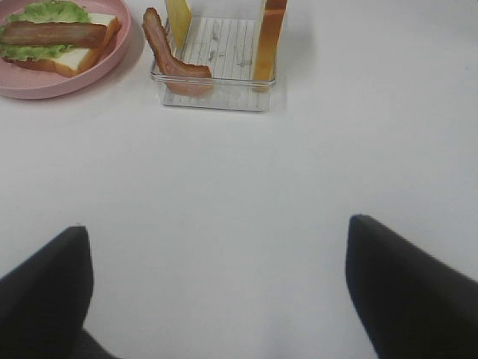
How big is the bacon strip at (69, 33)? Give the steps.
Actual size: about 12.4 cm
Opposite edges: (4, 32), (105, 35)
Size in pixels = sqrt((105 - 4)^2 + (35 - 32)^2) = 101 px
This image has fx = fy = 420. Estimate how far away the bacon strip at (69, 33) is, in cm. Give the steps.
Distance from the camera = focal length * actual size / size in pixels = 420 * 12.4 / 101 = 51.6 cm
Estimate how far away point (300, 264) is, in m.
0.355
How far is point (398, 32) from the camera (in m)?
0.549
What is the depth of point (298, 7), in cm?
59.1
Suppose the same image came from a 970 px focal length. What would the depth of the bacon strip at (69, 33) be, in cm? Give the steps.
Distance from the camera = focal length * actual size / size in pixels = 970 * 12.4 / 101 = 119.1 cm
